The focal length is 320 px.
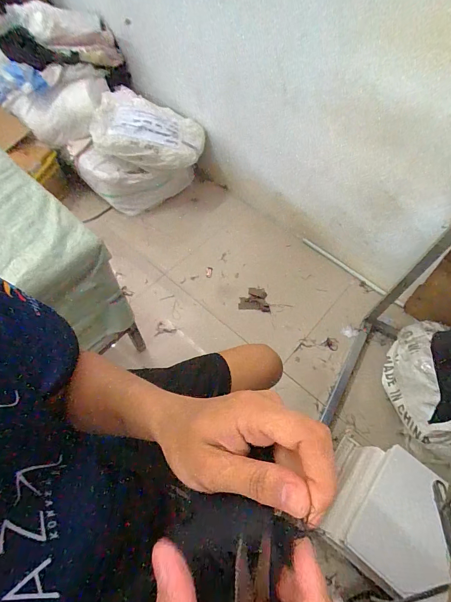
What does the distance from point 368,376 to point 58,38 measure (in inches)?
60.07

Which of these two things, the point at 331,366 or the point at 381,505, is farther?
the point at 331,366

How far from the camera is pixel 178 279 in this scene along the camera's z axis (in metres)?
1.26

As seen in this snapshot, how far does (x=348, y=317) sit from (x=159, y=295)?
73.1cm

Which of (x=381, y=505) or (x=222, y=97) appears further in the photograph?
(x=222, y=97)

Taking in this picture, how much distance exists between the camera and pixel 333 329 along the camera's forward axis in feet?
4.00

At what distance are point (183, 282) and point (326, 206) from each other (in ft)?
2.13

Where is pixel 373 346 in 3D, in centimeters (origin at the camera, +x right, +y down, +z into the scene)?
(54.6, 16.8, 118.2)

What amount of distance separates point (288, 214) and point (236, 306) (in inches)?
19.80

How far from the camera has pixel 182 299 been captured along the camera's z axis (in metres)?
1.23

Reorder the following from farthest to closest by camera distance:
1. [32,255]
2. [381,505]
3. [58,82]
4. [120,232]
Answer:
[120,232], [58,82], [381,505], [32,255]

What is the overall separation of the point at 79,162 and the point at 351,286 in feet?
3.77

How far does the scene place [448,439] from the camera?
2.703ft

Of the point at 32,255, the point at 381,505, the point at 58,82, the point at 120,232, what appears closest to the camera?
the point at 32,255

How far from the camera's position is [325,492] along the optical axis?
0.15 metres

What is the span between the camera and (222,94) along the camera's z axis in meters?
1.14

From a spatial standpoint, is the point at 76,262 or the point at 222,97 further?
the point at 222,97

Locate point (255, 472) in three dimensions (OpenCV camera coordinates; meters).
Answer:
(0.016, 0.093, 0.174)

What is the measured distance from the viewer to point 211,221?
1446 mm

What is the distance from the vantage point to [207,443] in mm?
192

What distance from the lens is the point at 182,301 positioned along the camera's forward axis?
122.6cm

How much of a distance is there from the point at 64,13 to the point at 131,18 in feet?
0.62

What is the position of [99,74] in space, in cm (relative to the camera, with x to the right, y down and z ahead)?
(-40.5, -72.8, 103.6)
